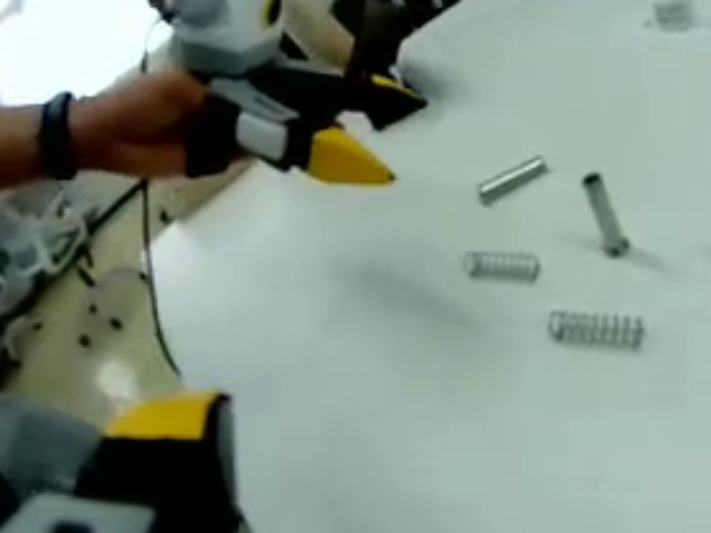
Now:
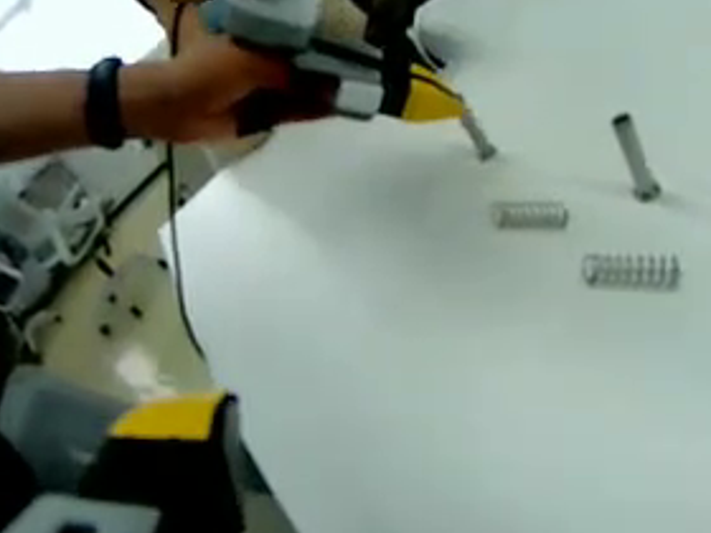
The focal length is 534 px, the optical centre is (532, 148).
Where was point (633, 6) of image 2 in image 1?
[614, 50]
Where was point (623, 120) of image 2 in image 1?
[593, 179]
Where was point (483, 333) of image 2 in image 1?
[450, 383]
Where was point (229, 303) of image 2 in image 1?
[206, 333]
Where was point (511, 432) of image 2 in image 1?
[474, 482]
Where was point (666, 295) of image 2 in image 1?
[630, 355]
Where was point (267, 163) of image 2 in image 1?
[248, 192]
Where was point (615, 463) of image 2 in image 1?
[572, 516]
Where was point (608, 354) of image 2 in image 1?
[570, 410]
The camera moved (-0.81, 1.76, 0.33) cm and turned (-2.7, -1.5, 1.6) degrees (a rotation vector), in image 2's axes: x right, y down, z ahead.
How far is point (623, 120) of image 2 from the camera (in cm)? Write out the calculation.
Match in image 1: (593, 179)
Lens distortion: small
Without the rotation = (593, 179) rotated by (2.7, 1.5, -1.6) degrees = (608, 152)
Disparity in y = 152 - 120 = 32 px
Pixels from centre = 152 - 148 = 4 px
Depth = (focal length * move down - pixels from centre * move ahead) / disparity = (534 * 1.76 - 4 * 0.33) / 32 = (939.84 - 1.32) / 32 = 938.52 / 32 = 29.3 cm
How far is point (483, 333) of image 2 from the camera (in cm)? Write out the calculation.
Match in image 1: (450, 383)
Lens distortion: too large to triangulate
Depth: about 28.4 cm
